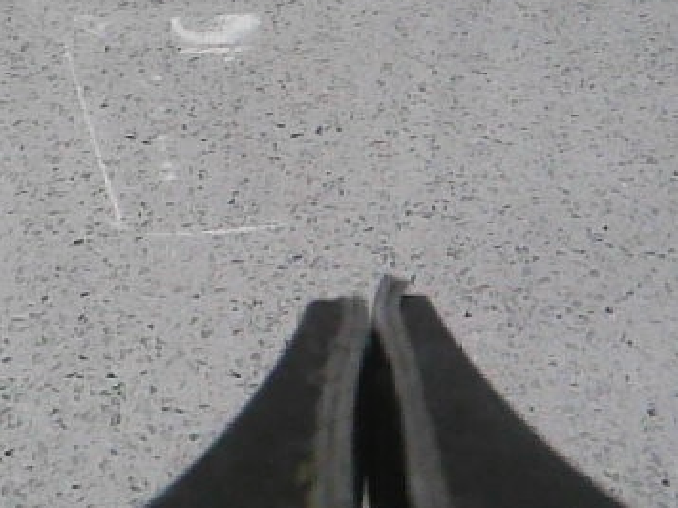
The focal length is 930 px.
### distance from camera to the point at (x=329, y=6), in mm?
376 mm.

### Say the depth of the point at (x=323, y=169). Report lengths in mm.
313 mm.

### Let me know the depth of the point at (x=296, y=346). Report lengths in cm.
10.9 cm.

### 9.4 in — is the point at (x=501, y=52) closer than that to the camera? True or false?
False.

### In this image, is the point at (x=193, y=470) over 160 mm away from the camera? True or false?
False.

